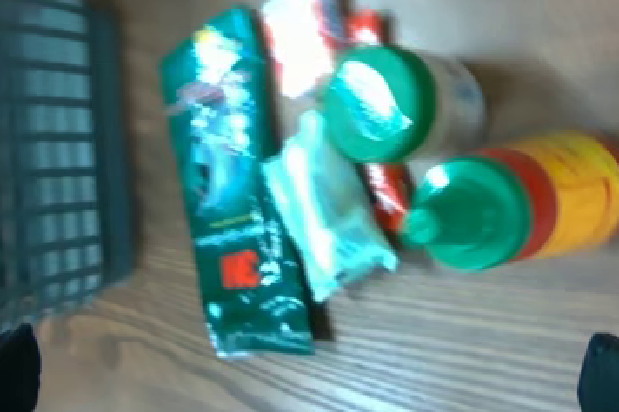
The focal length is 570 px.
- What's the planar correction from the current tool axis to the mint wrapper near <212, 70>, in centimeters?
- Move 8.7 centimeters to the left and 6.8 centimeters down.
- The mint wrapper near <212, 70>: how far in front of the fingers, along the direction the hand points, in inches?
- 16.1 inches or so.
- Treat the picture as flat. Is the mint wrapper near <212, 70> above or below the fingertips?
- The mint wrapper near <212, 70> appears above the fingertips in the picture.
